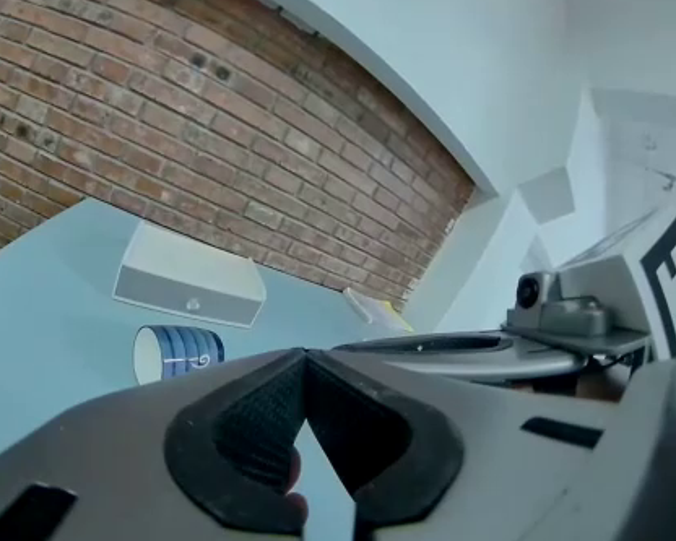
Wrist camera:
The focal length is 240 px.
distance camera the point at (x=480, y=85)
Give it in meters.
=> about 0.627 m
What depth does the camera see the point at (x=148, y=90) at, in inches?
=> about 14.7 in
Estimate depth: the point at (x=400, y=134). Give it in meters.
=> about 0.736 m
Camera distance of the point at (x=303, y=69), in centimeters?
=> about 51.4 cm
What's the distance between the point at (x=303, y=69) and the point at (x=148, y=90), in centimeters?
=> about 40.3 cm
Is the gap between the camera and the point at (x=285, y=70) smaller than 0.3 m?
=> no
